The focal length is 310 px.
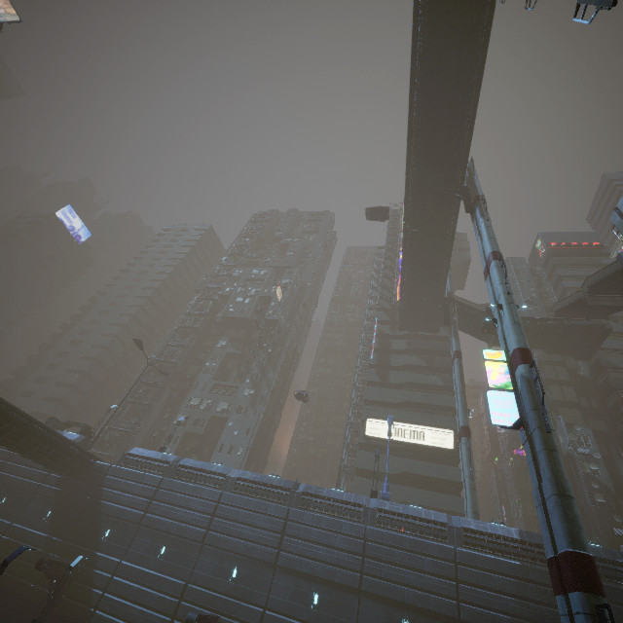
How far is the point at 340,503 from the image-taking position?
24.6 m

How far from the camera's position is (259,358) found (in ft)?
178

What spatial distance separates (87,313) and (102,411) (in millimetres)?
23195

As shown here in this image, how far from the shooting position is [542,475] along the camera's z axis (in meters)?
13.1

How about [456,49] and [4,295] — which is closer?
[456,49]

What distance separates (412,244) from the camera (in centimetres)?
3841

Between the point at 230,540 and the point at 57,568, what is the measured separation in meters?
12.1

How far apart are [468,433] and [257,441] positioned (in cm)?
3000

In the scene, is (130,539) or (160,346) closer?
(130,539)

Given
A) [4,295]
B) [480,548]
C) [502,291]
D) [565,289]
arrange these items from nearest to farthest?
[502,291] → [480,548] → [565,289] → [4,295]

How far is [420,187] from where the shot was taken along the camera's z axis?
109 ft

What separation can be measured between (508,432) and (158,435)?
56604 millimetres

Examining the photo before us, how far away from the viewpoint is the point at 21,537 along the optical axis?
2616cm

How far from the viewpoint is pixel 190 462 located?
29.2 m

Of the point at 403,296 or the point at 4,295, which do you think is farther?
the point at 4,295

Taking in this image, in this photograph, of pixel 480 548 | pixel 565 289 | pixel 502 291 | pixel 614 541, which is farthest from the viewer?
pixel 565 289

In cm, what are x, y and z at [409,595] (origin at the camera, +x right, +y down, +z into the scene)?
(625, 1812, 1989)

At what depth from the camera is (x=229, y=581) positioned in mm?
22031

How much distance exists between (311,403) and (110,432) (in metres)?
40.6

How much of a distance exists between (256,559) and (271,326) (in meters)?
37.2

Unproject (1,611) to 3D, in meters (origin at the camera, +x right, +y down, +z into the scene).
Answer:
(-22.81, 22.10, 22.92)

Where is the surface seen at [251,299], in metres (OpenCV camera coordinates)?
(-11.84, -2.41, 61.62)

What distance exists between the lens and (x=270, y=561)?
878 inches
